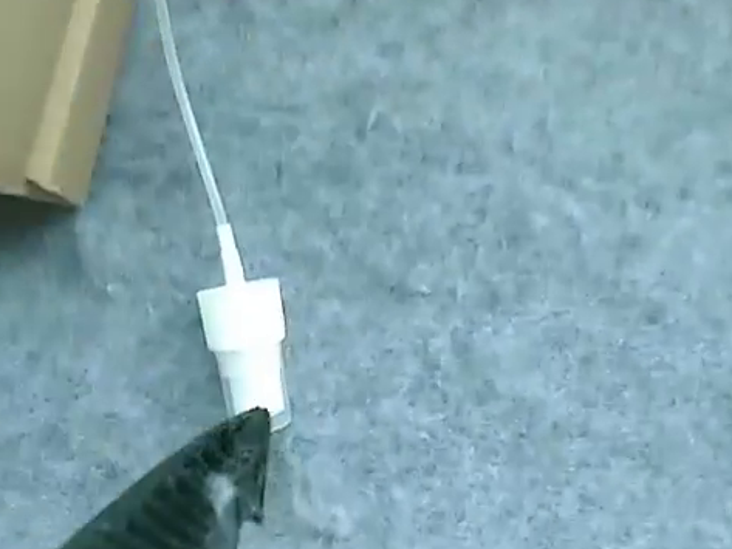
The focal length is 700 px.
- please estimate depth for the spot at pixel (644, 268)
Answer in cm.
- Somewhere near 21.9cm.
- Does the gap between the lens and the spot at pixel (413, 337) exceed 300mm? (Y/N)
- N
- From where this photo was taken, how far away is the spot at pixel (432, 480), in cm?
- It's roughly 20.8cm from the lens.
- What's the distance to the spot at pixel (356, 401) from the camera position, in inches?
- The camera is 8.1in from the spot at pixel (356, 401).
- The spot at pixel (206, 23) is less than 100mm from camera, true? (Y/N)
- N
